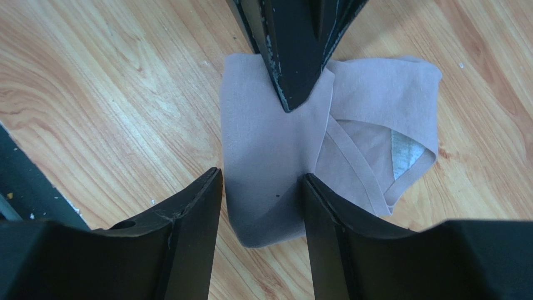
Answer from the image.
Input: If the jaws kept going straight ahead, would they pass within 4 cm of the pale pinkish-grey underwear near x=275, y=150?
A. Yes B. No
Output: A
